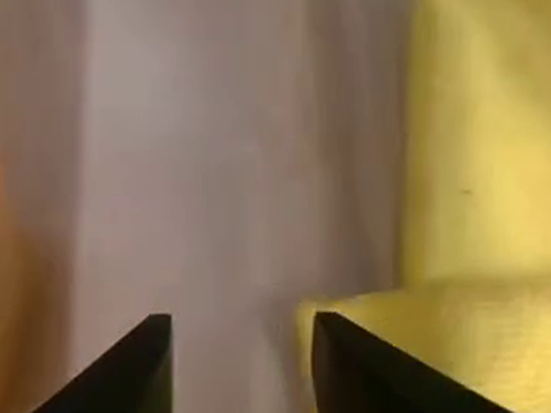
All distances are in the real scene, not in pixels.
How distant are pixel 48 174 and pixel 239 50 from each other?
0.06m

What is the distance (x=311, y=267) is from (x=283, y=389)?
0.103ft

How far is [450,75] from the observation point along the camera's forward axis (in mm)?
178

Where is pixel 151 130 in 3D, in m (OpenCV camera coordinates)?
(-0.034, -0.021, 0.166)

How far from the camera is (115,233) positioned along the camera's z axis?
0.513ft

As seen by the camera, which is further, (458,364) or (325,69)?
(325,69)

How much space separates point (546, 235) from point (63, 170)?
0.414ft

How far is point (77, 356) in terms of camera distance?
14.6 cm

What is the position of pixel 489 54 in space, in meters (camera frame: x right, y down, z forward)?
(0.057, -0.042, 0.182)

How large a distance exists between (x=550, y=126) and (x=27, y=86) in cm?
14.2

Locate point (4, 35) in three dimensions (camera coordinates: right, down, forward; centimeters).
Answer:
(-7.7, -4.9, 16.9)

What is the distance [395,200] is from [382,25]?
0.170 ft

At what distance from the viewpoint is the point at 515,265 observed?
165 mm

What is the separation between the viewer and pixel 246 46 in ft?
0.58

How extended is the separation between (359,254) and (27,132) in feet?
0.31

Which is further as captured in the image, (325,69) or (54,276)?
(325,69)

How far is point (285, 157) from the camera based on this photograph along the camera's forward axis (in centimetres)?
16.8

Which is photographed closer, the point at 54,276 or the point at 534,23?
the point at 54,276

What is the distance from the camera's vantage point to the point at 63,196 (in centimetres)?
15.7

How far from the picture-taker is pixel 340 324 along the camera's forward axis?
10.2 centimetres

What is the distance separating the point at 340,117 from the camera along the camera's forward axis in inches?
6.82
